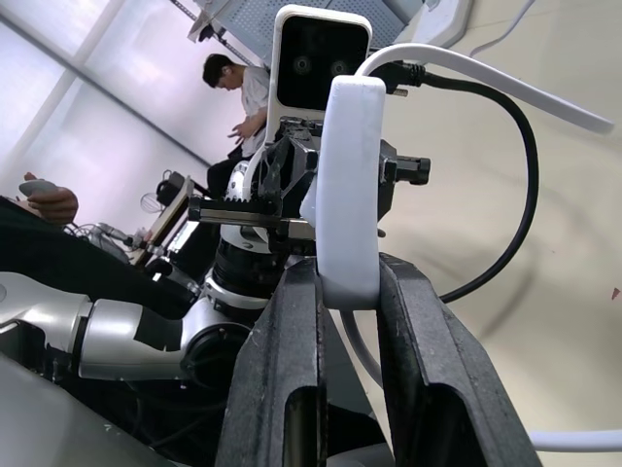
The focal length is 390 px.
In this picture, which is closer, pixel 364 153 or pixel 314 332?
pixel 314 332

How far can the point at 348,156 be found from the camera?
0.285 feet

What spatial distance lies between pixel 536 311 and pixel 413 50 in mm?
188

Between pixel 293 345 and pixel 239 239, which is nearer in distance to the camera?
pixel 293 345

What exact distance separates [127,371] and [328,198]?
0.958 feet

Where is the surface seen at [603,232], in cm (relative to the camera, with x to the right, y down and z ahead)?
(18.1, -0.1, 23.0)

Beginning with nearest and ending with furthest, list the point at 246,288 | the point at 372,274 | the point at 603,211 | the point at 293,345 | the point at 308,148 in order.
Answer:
the point at 293,345
the point at 372,274
the point at 308,148
the point at 603,211
the point at 246,288

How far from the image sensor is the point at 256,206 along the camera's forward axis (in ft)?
0.61

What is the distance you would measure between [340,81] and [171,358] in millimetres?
292

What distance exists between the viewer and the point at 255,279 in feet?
1.02

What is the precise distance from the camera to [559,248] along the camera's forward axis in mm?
246

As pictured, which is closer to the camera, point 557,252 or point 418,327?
point 418,327

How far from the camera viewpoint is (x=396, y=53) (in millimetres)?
129

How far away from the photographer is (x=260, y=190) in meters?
0.20

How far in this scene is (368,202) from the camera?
0.283 feet

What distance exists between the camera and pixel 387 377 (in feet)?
0.25

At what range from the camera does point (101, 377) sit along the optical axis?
0.31 m

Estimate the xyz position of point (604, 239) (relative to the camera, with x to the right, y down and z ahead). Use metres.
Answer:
(0.179, 0.004, 0.228)

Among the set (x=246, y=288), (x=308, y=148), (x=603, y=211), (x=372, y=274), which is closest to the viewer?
(x=372, y=274)

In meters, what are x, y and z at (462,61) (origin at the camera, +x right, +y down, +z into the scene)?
(0.056, -0.061, 0.136)

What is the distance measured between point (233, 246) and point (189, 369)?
0.355 feet

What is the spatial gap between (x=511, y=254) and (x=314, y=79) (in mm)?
169

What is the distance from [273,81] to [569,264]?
0.684ft
